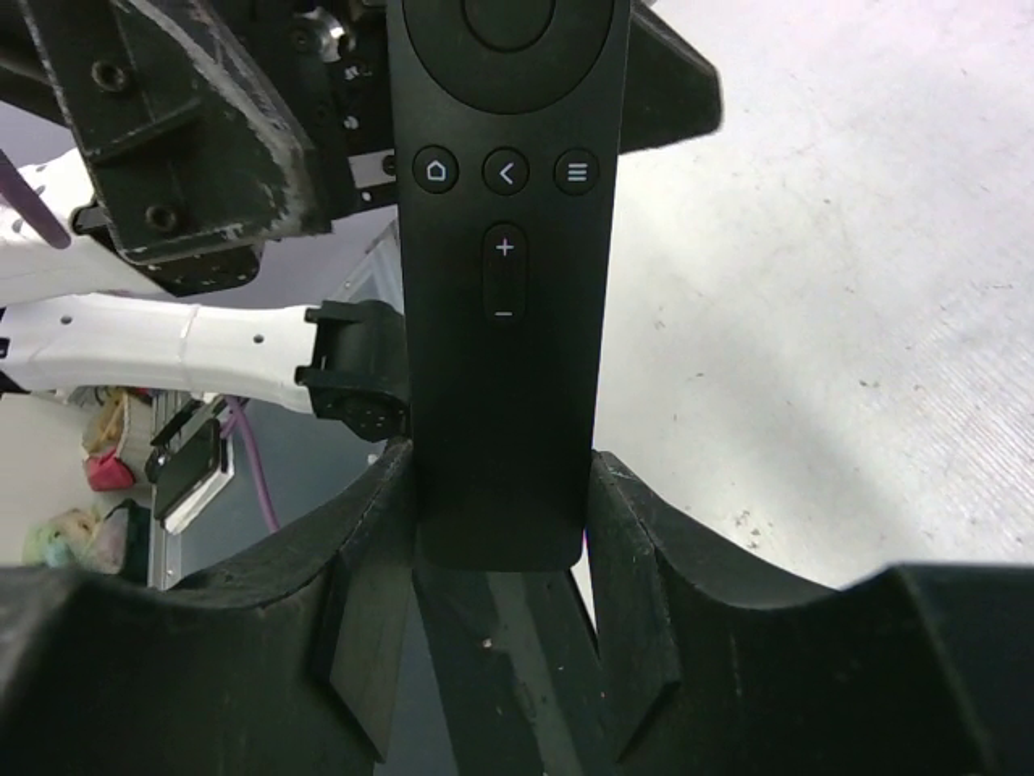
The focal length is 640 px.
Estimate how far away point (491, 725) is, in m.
0.42
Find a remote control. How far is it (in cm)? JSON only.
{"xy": [508, 89], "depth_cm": 10.0}
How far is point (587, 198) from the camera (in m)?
0.11
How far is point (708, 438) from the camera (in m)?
0.40
